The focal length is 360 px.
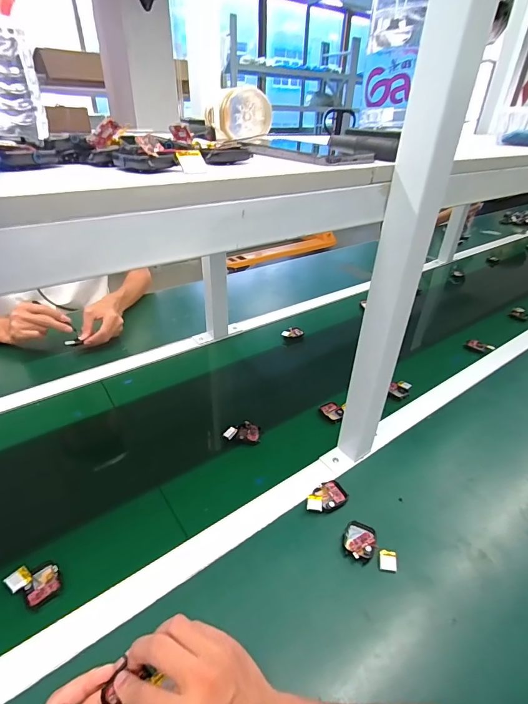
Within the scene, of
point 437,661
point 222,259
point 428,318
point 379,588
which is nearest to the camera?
point 437,661

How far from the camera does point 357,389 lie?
1.650 feet

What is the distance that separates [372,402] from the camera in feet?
1.628

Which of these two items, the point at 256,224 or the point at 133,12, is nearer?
the point at 256,224

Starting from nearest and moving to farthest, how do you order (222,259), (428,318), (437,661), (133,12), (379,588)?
(437,661) → (379,588) → (222,259) → (428,318) → (133,12)

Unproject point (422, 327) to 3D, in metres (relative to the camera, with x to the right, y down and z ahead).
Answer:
(0.615, -0.093, 1.406)

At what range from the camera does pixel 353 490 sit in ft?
1.671

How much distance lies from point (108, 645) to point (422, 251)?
0.524 m

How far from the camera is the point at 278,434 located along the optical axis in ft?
2.022

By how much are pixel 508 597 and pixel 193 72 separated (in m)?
0.845

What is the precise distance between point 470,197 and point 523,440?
1.354 ft

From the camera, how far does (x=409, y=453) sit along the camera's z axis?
572 mm

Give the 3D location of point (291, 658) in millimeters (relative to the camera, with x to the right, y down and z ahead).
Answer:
(29, 324, 384)

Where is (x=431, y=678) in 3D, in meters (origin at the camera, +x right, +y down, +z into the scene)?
(0.166, 0.323, 0.360)

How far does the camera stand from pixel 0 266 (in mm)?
214

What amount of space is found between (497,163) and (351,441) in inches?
18.57

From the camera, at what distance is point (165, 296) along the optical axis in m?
1.003

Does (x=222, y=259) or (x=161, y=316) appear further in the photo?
(x=161, y=316)

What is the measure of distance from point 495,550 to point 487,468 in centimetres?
13.5

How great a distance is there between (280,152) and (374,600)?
1.636 feet

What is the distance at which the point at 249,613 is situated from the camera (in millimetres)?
410

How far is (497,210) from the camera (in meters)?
2.001

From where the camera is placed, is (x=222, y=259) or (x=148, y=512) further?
(x=222, y=259)
